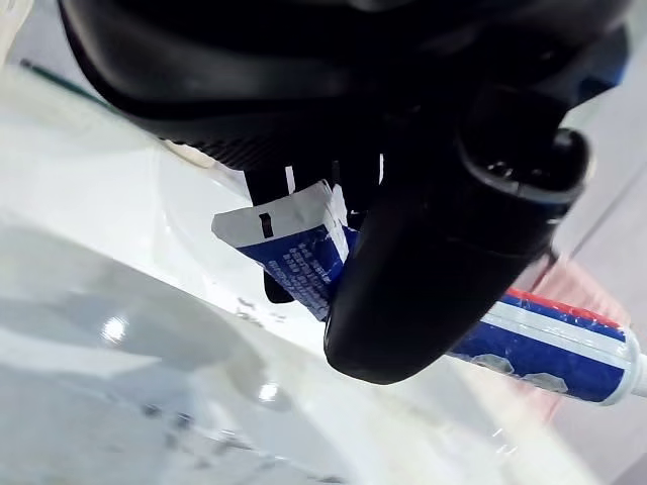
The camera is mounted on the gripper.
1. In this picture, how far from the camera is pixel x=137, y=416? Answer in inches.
4.7 inches.
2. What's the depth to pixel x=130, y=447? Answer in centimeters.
Approximately 11.4 centimeters.
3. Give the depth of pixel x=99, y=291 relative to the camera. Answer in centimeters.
Close to 14.5 centimeters.
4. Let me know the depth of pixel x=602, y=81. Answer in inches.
1.7 inches from the camera.
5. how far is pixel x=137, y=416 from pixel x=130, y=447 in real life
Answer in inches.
0.4 inches or so.
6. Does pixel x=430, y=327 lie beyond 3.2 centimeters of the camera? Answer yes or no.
Yes.
